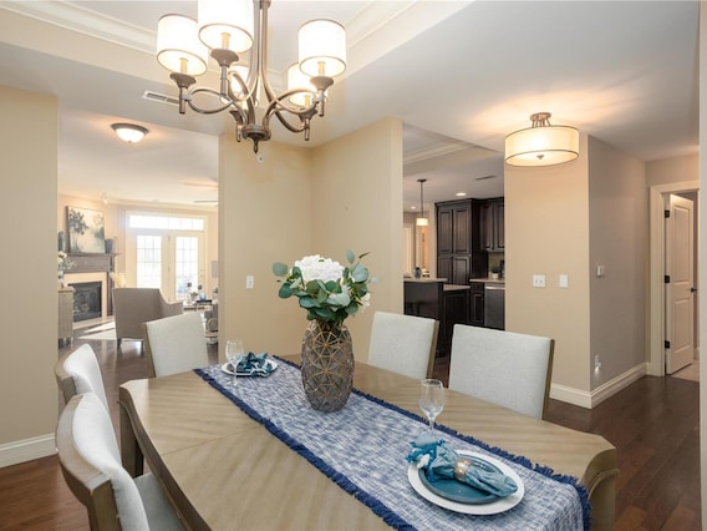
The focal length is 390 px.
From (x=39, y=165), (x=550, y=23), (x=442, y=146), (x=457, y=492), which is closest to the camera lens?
(x=457, y=492)

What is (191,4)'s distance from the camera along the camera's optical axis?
2.08m

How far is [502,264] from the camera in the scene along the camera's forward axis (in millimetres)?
7383

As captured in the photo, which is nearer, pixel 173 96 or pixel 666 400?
pixel 173 96

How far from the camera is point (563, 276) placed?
3.61 metres

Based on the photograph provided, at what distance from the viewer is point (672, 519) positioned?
6.57ft

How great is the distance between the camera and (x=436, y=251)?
801 centimetres

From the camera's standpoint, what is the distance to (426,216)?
378 inches

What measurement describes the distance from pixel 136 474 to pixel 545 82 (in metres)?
3.15

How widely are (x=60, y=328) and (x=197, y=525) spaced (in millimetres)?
5960

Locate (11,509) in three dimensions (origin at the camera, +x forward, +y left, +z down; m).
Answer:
(2.01, 1.77, 1.26)

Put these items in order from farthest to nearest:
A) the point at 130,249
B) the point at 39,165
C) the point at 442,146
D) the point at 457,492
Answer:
the point at 130,249, the point at 442,146, the point at 39,165, the point at 457,492

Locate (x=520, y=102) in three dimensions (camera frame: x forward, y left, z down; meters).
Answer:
(2.88, -1.21, -1.18)

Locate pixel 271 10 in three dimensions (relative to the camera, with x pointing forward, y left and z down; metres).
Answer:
(2.12, 0.44, -1.37)

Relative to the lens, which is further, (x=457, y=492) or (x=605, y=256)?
(x=605, y=256)

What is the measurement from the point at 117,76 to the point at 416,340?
2349 millimetres

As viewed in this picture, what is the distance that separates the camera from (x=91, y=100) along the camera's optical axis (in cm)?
270

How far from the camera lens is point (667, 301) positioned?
176 inches

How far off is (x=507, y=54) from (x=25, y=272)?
3.22 metres

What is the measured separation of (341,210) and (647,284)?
3.62 m

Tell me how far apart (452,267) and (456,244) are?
0.44 meters

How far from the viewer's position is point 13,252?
2.48m
